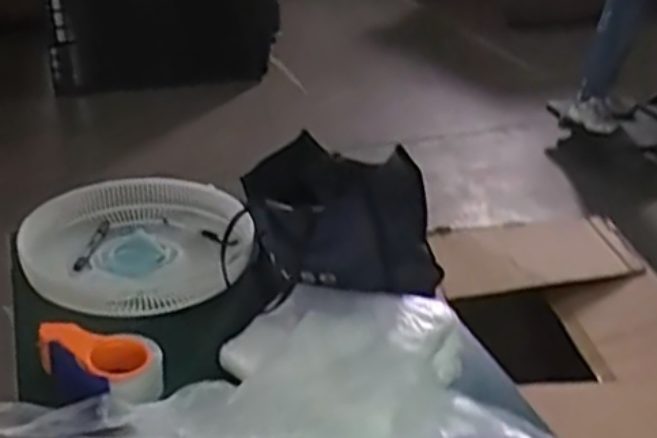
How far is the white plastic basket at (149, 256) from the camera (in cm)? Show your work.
Endpoints: (17, 254), (253, 239)
True size: about 37.6 cm
Apparent size = sqrt((253 - 17)^2 + (254 - 239)^2) = 236 px
Focal length: about 840 px
Depth = focal length * true size / apparent size = 840 * 37.6 / 236 = 133.8 cm
